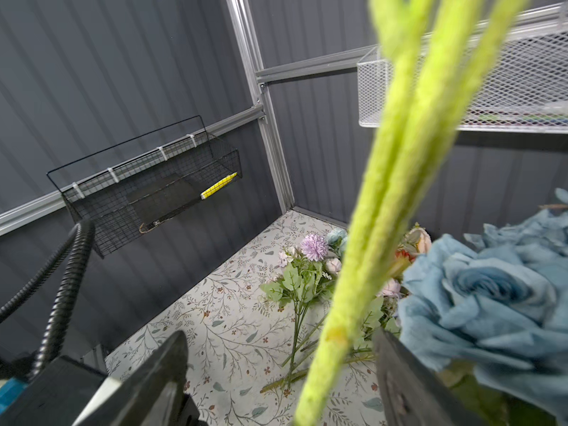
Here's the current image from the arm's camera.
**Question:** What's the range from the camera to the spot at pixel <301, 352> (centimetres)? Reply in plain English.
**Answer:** From where the picture was taken, the spot at pixel <301, 352> is about 51.0 cm away.

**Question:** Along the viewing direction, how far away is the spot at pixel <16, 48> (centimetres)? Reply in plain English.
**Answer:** The spot at pixel <16, 48> has a depth from the camera of 43.3 cm.

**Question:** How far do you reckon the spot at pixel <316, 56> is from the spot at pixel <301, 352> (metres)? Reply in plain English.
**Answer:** Straight-line distance, the spot at pixel <316, 56> to the spot at pixel <301, 352>: 0.656 m.

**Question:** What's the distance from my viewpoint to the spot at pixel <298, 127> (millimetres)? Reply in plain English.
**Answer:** From the lens, the spot at pixel <298, 127> is about 776 mm away.

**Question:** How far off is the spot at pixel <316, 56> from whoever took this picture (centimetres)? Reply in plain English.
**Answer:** Measured from the camera, the spot at pixel <316, 56> is 60.1 cm away.

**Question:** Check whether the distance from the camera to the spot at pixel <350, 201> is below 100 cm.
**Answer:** yes

